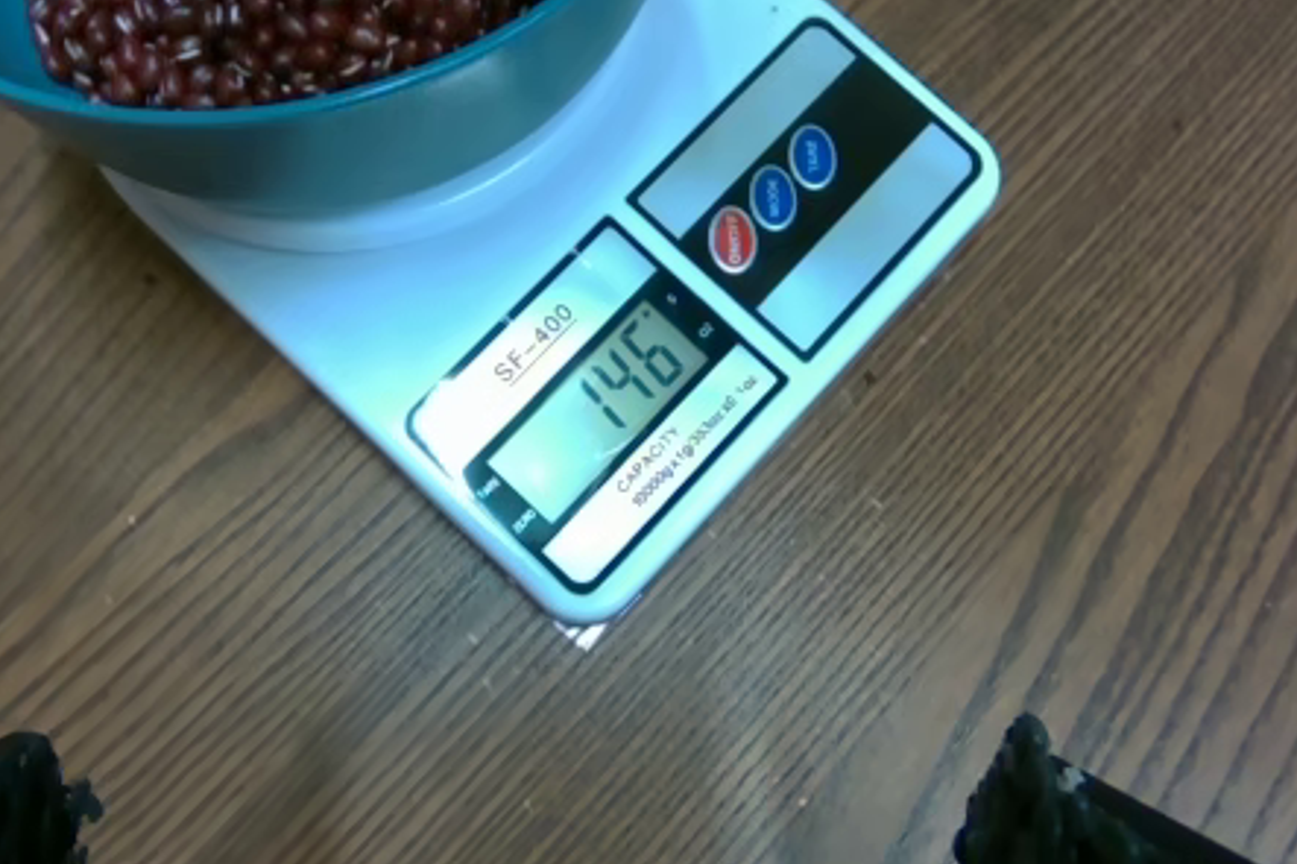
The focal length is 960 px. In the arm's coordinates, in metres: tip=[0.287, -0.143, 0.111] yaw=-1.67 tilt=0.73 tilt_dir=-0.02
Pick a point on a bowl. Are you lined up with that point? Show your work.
Bowl: at (335, 153)
Where the gripper would land if lowered straight down: (565, 750)
Error right in the image ≈ -0.036 m
Error up in the image ≈ 0.096 m
Image right, in the arm's axes = (cos(yaw), sin(yaw)) = (cos(-1.67), sin(-1.67)) = (-0.099, -0.995)
Image up, in the arm's axes = (-sin(yaw), cos(yaw)) = (0.995, -0.099)
Move = error right × image right + error up × image up = -0.036 × (-0.099, -0.995) + 0.096 × (0.995, -0.099) = (0.099, 0.026) m
Target = tip + move = (0.287, -0.143) + (0.099, 0.026) = (0.386, -0.117) m
Length of the move = √(0.099² + 0.026²) = 0.102 m
Lined up (within 0.02 m)? 0.102 ≥ 0.02, so no
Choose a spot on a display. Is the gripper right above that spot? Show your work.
Display: at (607, 396)
Where the gripper would land if lowered straight down: (565, 750)
Error right in the image ≈ 0.009 m
Error up in the image ≈ 0.076 m
Image right, in the arm's axes = (cos(yaw), sin(yaw)) = (cos(-1.67), sin(-1.67)) = (-0.099, -0.995)
Image up, in the arm's axes = (-sin(yaw), cos(yaw)) = (0.995, -0.099)
Move = error right × image right + error up × image up = 0.009 × (-0.099, -0.995) + 0.076 × (0.995, -0.099) = (0.075, -0.016) m
Target = tip + move = (0.287, -0.143) + (0.075, -0.016) = (0.362, -0.159) m
Length of the move = √(0.075² + (-0.016)²) = 0.077 m
Lined up (within 0.02 m)? 0.077 ≥ 0.02, so no
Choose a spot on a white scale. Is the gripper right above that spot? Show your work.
White scale: at (575, 323)
Where the gripper would land if lowered straight down: (565, 750)
Error right in the image ≈ 0.002 m
Error up in the image ≈ 0.093 m
Image right, in the arm's axes = (cos(yaw), sin(yaw)) = (cos(-1.67), sin(-1.67)) = (-0.099, -0.995)
Image up, in the arm's axes = (-sin(yaw), cos(yaw)) = (0.995, -0.099)
Move = error right × image right + error up × image up = 0.002 × (-0.099, -0.995) + 0.093 × (0.995, -0.099) = (0.092, -0.011) m
Target = tip + move = (0.287, -0.143) + (0.092, -0.011) = (0.379, -0.154) m
Length of the move = √(0.092² + (-0.011)²) = 0.093 m
Lined up (within 0.02 m)? 0.093 ≥ 0.02, so no
